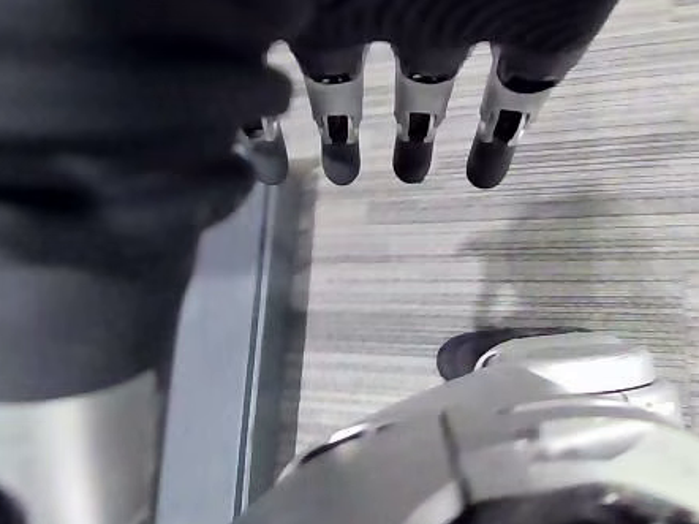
- How far is point (345,409) from where the picture was taken?
- approx. 0.628 metres
- I want to know how far point (513,429) is from the camera.
- approx. 0.157 metres
- Where along the depth axis is point (347,336), counting from the camera?
- approx. 0.646 metres
- Between point (516,336) and point (45,355), which is at greater depth?
- point (516,336)
- Point (437,520): less than 0.06 metres from camera? Answer yes or no.
- no
- Estimate depth: point (56,356).
- approx. 0.078 metres
- Could you work out the distance between point (516,336) and point (347,336)?
- approx. 0.214 metres
